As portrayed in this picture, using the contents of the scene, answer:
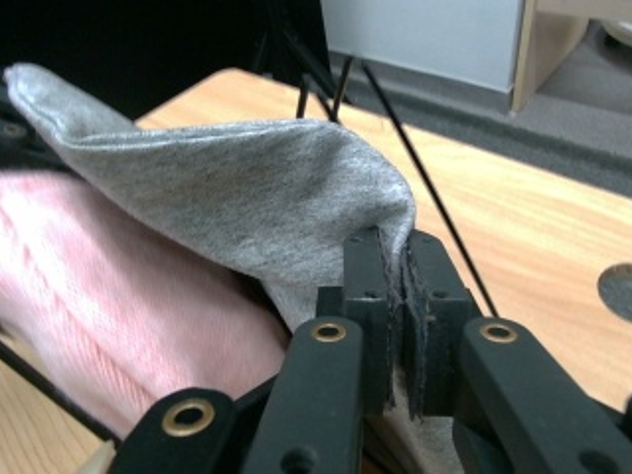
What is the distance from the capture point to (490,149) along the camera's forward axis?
4.133ft

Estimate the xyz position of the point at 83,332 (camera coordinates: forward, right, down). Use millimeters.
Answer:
(107, -55, 23)

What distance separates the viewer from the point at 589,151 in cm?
116.0

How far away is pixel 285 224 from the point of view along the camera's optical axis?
0.115 m

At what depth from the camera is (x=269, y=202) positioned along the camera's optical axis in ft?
0.367

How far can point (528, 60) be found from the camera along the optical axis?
1.235 metres

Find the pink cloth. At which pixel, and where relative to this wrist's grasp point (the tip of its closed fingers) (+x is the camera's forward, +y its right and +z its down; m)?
[91,287], offset (-0.001, -0.074, 0.006)

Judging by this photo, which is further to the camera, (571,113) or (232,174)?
(571,113)

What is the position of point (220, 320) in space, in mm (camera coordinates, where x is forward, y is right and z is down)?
(129, -28, 25)

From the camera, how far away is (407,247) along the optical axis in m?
0.103

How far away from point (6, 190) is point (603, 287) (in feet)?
1.046

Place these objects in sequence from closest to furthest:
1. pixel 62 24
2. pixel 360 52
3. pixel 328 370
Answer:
pixel 328 370
pixel 62 24
pixel 360 52

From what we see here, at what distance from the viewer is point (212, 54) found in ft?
4.768

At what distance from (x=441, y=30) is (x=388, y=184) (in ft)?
4.716

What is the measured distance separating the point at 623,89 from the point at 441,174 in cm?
134.9

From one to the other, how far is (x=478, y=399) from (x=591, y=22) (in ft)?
6.723

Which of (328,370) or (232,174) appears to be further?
(232,174)

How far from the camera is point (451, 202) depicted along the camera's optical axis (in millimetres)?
352

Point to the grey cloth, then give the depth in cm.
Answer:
(261,198), 11.1 cm
